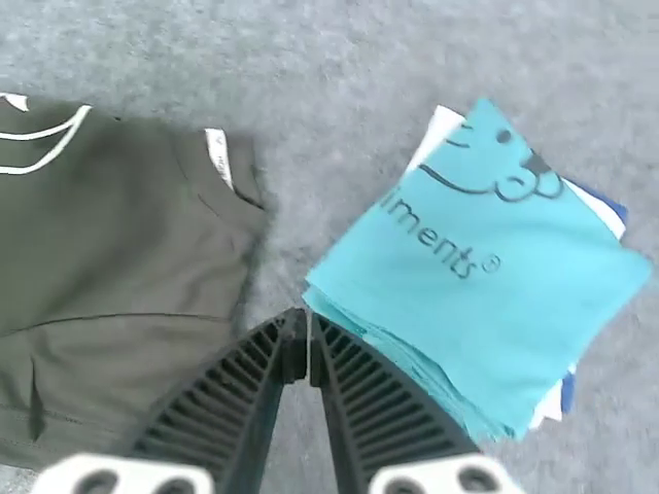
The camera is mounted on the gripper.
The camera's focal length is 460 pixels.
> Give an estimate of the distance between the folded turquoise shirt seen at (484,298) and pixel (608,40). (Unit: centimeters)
about 26.0 centimeters
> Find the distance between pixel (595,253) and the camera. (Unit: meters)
about 0.281 meters
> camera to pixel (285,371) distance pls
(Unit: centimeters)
about 12.3 centimeters
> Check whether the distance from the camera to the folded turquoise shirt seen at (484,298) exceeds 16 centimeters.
yes
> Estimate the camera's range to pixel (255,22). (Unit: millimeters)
about 315 millimeters
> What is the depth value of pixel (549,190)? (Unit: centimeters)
about 28.6 centimeters
